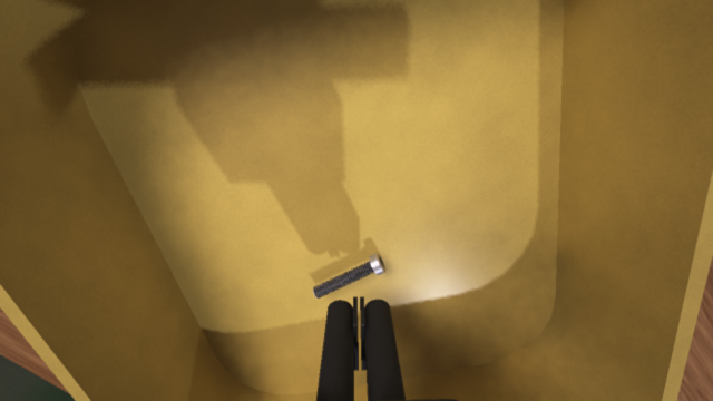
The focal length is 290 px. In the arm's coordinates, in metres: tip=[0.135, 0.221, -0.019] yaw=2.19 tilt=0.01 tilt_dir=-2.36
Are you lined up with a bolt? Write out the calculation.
Bolt: pixel (351, 276)
Spot straight below the gripper: (358, 279)
Offset right in the picture ≈ -0.003 m
Offset up in the picture ≈ 0.007 m
Picture right, in the arm's axes = (cos(yaw), sin(yaw)) = (cos(2.19), sin(2.19)) = (-0.580, 0.814)
Picture up, in the arm's axes = (-sin(yaw), cos(yaw)) = (-0.814, -0.580)
Move = offset right · picture right + offset up · picture up = -0.003 · (-0.580, 0.814) + 0.007 · (-0.814, -0.580) = (-0.004, -0.007) m
Target = tip + move = (0.135, 0.221) + (-0.004, -0.007) = (0.131, 0.214) m
Length of the move = √((-0.004)² + (-0.007)²) = 0.008 m
Lined up (within 0.02 m)? 0.008 < 0.02, so yes
